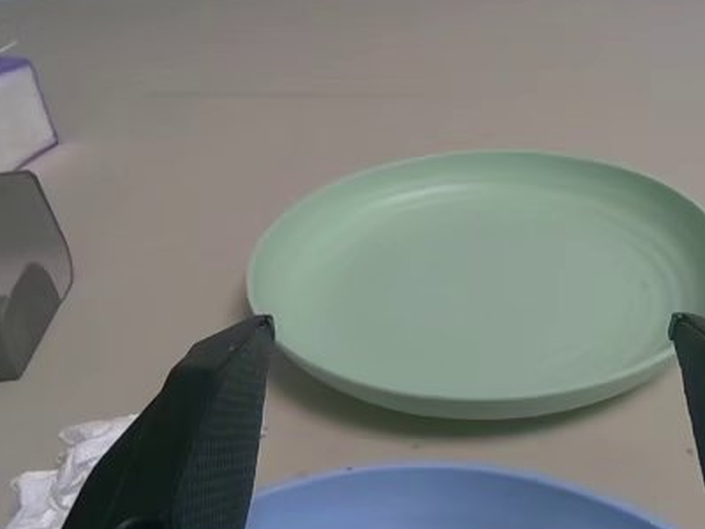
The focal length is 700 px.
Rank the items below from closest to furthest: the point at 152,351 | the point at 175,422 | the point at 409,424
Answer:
the point at 175,422, the point at 409,424, the point at 152,351

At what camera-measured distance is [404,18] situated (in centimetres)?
77.1

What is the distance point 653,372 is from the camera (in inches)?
8.95

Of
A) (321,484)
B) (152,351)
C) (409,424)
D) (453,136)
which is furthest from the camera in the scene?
(453,136)

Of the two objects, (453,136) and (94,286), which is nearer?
(94,286)

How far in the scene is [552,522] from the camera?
0.184 metres

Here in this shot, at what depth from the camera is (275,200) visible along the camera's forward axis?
0.410m

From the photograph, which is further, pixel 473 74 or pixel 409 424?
pixel 473 74

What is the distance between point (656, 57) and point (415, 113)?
0.222 metres

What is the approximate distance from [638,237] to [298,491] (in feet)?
0.652

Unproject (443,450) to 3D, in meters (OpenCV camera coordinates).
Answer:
(0.030, 0.062, 0.226)

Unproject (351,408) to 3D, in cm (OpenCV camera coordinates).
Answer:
(0.0, 5.2, 25.0)

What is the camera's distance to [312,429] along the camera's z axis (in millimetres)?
243

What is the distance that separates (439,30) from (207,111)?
27.3cm

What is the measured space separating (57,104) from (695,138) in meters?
0.511

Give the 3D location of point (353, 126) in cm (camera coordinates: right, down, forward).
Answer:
(0.2, -9.8, 50.2)

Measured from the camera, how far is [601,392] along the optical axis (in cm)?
21.9

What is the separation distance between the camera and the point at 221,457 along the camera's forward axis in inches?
3.88

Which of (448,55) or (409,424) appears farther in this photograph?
(448,55)

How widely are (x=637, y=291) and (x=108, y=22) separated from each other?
842 millimetres

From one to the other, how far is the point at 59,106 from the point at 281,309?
432 millimetres

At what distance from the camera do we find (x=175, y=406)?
9.7 centimetres

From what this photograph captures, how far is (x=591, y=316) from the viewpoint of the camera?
10.61 inches
